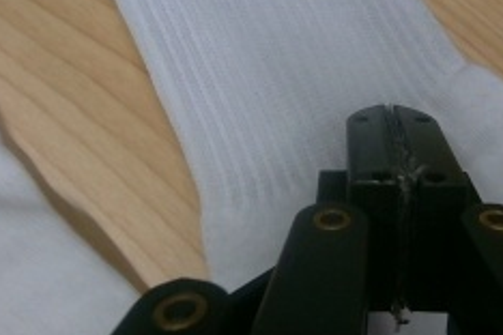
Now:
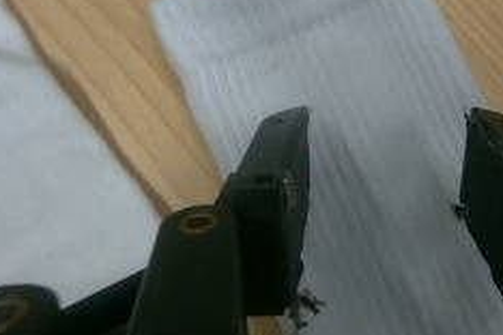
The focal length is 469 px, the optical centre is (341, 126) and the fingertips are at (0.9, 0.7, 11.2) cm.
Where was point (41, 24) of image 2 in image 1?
[44, 156]
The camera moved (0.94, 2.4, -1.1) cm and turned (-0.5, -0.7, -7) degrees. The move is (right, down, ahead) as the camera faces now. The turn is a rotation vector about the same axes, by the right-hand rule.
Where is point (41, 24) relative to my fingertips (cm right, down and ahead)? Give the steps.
Same point in image 1: (44, 156)
Lens distortion: small
With the camera's turn undone = (44, 156) rotated by (0.5, 0.7, 7) degrees = (51, 116)
Disparity in y = 116 − 24 = 92 px
Pixels from centre = 116 − 126 = -10 px
Depth = (focal length × move down − pixels from centre × move ahead) / disparity = (469 × 2.4 − (-10) × (-1.1)) / 92 = (1125.6 − 11) / 92 = 1114.6 / 92 = 12.1 cm
Right of the camera = (x − centre x) × depth / focal length = (41 − 341) × 12.1 / 469 = -7.7 cm
Down from the camera = (y − centre y) × depth / focal length = (24 − 126) × 12.1 / 469 = -2.6 cm
Offset = (right, down, depth) − fingertips = (-7.7, -2.6, 12.1) − (0.9, 0.7, 11.2) = (-8.6, -3.3, 0.9) cm
Would the fingertips close on that exact spot? no
